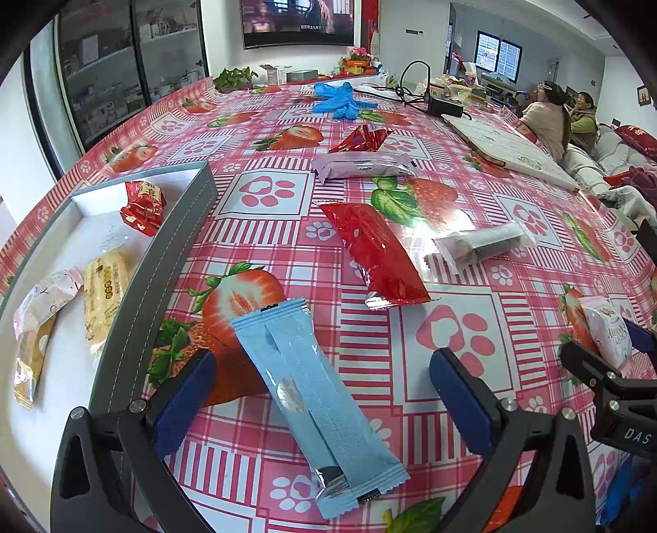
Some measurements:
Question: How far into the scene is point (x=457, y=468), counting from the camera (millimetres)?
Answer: 76

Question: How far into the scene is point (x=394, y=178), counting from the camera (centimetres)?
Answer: 20.5

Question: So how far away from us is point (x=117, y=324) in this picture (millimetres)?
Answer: 82

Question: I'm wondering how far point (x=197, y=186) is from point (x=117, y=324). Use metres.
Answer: 0.108

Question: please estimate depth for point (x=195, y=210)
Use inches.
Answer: 6.0

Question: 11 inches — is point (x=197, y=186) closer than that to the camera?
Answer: Yes.

